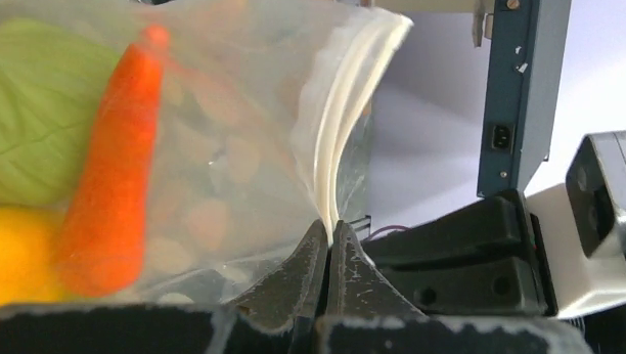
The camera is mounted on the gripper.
What's the camera-distance offset of pixel [172, 119] beyond pixel [328, 252] in centimeters? -> 9.9
What's the camera-distance offset of pixel [467, 27] beyond pixel [599, 186] in centimeters? -> 64.7
What's the camera-distance offset of pixel [418, 168] beyond pixel [384, 256] in centimeters? -> 66.3
How far from the camera would you say pixel [468, 124] is in centimeters? -> 81.5
